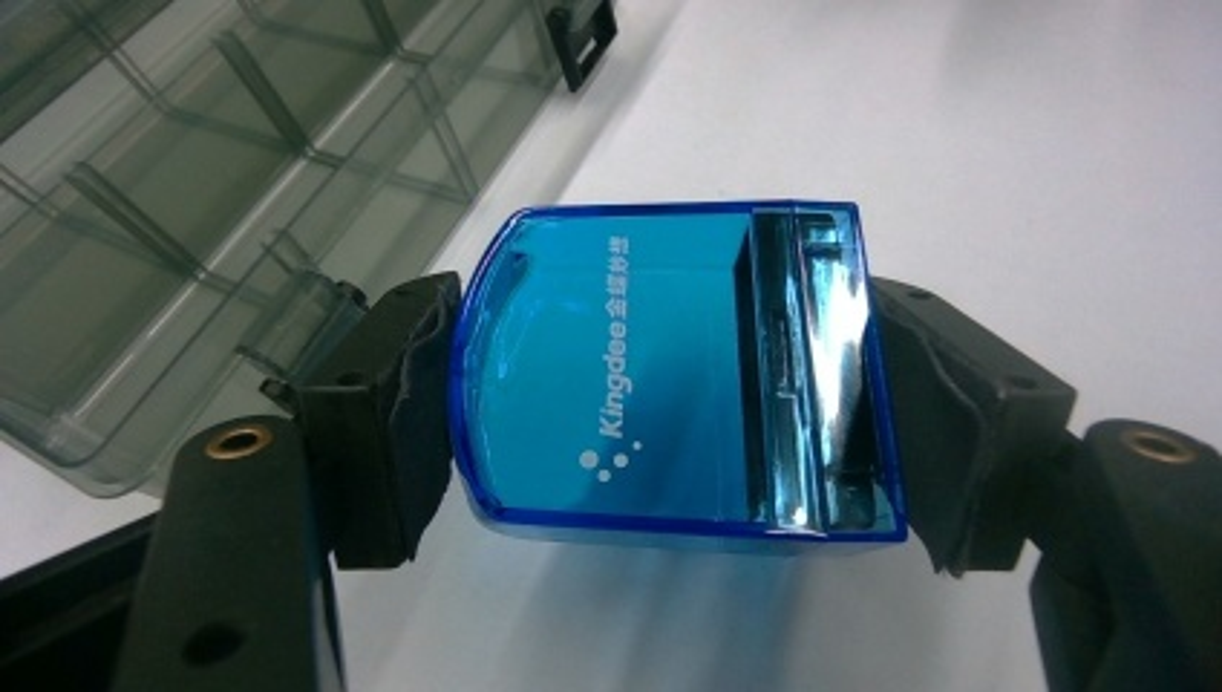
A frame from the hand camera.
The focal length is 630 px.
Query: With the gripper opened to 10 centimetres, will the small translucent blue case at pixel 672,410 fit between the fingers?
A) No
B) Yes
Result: B
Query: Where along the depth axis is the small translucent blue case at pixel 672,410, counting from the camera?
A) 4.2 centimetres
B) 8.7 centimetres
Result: B
